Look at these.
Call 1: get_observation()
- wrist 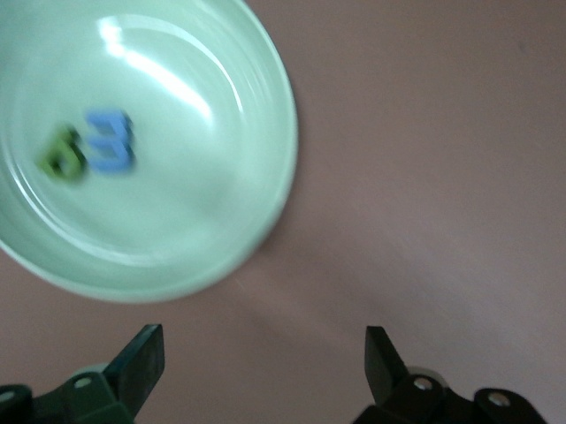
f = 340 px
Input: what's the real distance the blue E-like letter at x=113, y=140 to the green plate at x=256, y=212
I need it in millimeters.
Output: 99 mm
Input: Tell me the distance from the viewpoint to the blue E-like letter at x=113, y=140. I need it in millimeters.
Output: 210 mm
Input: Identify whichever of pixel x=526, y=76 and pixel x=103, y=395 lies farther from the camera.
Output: pixel x=526, y=76
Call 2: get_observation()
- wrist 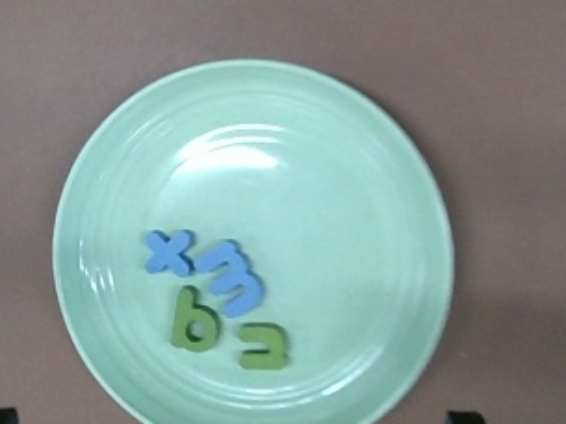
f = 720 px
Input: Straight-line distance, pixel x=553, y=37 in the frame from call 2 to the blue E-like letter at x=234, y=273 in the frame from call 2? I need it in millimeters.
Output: 197 mm
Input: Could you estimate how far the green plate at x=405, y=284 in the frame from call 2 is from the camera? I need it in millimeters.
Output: 363 mm
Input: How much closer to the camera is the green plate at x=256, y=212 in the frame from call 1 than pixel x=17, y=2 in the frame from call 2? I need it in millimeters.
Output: 167 mm
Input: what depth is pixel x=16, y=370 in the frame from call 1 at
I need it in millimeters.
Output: 239 mm
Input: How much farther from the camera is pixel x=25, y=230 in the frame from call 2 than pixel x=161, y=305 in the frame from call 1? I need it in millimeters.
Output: 159 mm
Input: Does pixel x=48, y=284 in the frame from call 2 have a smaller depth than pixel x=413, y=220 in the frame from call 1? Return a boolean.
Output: false
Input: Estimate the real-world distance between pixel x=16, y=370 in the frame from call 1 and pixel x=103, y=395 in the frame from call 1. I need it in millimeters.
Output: 206 mm
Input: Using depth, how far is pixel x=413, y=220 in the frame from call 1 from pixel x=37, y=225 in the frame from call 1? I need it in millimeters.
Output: 246 mm
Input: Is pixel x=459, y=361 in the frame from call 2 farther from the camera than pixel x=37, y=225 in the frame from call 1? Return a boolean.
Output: true
